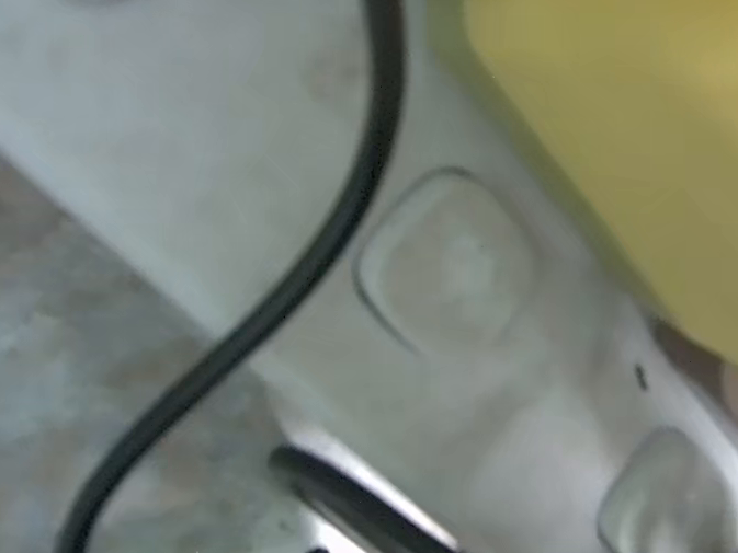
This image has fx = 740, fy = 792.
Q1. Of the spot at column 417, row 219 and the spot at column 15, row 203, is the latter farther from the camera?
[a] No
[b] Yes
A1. [b] Yes

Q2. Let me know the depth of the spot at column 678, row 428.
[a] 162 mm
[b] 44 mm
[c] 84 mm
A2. [c] 84 mm

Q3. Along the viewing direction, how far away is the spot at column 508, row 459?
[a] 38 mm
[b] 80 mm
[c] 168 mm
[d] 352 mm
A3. [b] 80 mm

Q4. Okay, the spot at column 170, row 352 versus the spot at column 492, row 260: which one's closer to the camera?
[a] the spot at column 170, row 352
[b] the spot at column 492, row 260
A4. [b] the spot at column 492, row 260

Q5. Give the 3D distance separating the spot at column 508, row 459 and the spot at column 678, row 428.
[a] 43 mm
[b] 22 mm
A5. [b] 22 mm

